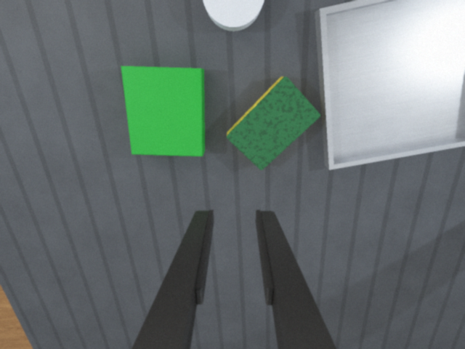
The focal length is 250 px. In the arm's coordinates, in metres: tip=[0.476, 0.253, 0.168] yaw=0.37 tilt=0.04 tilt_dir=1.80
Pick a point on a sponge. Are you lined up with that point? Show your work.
Sponge: pixel (272, 123)
Spot straight below the gripper: (234, 120)
Gap right in the image ≈ 0.042 m
Gap up in the image ≈ 0.001 m
Image right, in the arm's axes = (cos(yaw), sin(yaw)) = (cos(0.37), sin(0.37)) = (0.932, 0.362)
Image up, in the arm's axes = (-sin(yaw), cos(yaw)) = (-0.362, 0.932)
Move = gap right * image right + gap up * image up = 0.042 * (0.932, 0.362) + 0.001 * (-0.362, 0.932) = (0.039, 0.016) m
Target = tip + move = (0.476, 0.253) + (0.039, 0.016) = (0.515, 0.269) m
Distance to move = sqrt(0.039^2 + 0.016^2) = 0.042 m
Lined up (within 0.02 m)? 0.042 >= 0.02, so no
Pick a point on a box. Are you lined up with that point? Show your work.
Box: pixel (165, 110)
Spot straight below the gripper: (234, 120)
Gap right in the image ≈ -0.073 m
Gap up in the image ≈ 0.016 m
Image right, in the arm's axes = (cos(yaw), sin(yaw)) = (cos(0.37), sin(0.37)) = (0.932, 0.362)
Image up, in the arm's axes = (-sin(yaw), cos(yaw)) = (-0.362, 0.932)
Move = gap right * image right + gap up * image up = -0.073 * (0.932, 0.362) + 0.016 * (-0.362, 0.932) = (-0.074, -0.012) m
Target = tip + move = (0.476, 0.253) + (-0.074, -0.012) = (0.402, 0.241) m
Distance to move = sqrt((-0.074)^2 + (-0.012)^2) = 0.075 m
Lined up (within 0.02 m)? 0.075 >= 0.02, so no
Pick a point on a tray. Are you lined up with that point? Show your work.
Tray: pixel (391, 78)
Spot straight below the gripper: (234, 120)
Gap right in the image ≈ 0.174 m
Gap up in the image ≈ 0.046 m
Image right, in the arm's axes = (cos(yaw), sin(yaw)) = (cos(0.37), sin(0.37)) = (0.932, 0.362)
Image up, in the arm's axes = (-sin(yaw), cos(yaw)) = (-0.362, 0.932)
Move = gap right * image right + gap up * image up = 0.174 * (0.932, 0.362) + 0.046 * (-0.362, 0.932) = (0.146, 0.106) m
Target = tip + move = (0.476, 0.253) + (0.146, 0.106) = (0.622, 0.359) m
Distance to move = sqrt(0.146^2 + 0.106^2) = 0.180 m
Lined up (within 0.02 m)? 0.180 >= 0.02, so no
